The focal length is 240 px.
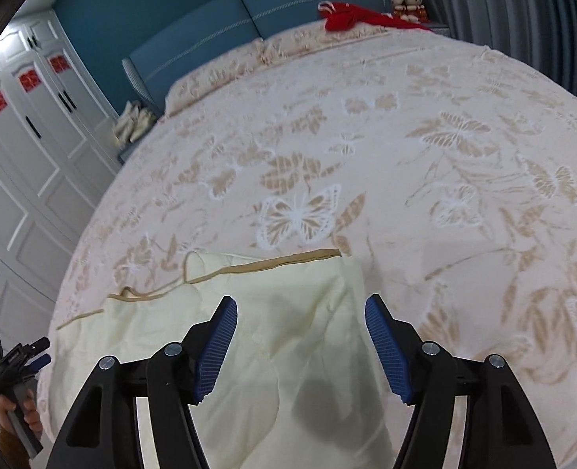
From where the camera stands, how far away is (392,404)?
0.465ft

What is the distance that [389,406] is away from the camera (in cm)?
14.2

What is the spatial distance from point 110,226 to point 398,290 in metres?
0.761

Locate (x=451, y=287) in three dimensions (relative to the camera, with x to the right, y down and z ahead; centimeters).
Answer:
(14.4, 4.6, 17.8)

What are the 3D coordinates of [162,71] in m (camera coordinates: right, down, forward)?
(-0.939, -1.196, 1.329)

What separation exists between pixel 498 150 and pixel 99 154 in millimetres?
2258

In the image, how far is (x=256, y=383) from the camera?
188 mm

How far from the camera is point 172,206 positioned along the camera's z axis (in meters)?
0.476

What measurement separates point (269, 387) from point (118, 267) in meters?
0.442

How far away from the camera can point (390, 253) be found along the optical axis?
0.226 metres

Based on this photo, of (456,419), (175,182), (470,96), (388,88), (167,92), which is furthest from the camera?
(167,92)

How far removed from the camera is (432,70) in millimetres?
472

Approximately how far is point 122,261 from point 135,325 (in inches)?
8.87

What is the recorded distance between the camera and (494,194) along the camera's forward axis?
209 millimetres

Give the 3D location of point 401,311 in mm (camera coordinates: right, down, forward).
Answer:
(96, 66, 187)

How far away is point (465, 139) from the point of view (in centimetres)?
27.8

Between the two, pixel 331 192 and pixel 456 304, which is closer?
pixel 456 304

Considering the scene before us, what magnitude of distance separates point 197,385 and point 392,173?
1.016ft

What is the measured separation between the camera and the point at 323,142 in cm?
39.7

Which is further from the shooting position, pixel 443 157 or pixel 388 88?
pixel 388 88

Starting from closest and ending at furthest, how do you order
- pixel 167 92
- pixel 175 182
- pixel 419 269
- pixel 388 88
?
pixel 419 269 → pixel 388 88 → pixel 175 182 → pixel 167 92

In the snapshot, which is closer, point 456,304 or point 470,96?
point 456,304

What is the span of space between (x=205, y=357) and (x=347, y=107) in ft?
1.671
